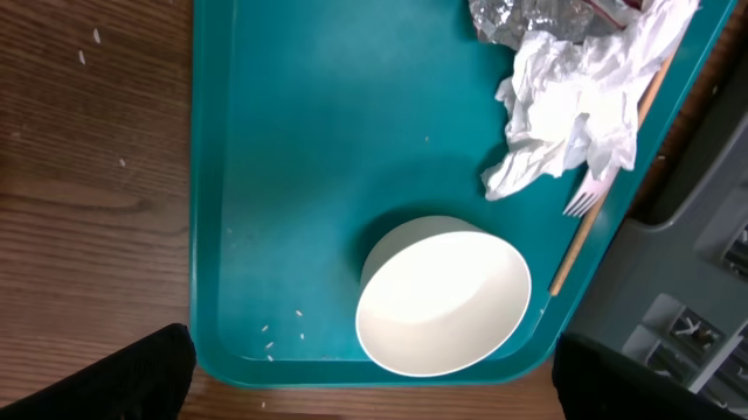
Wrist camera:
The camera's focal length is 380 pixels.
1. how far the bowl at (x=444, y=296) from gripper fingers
21.6 cm
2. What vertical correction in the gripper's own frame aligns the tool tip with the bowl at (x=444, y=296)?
down by 12.2 cm
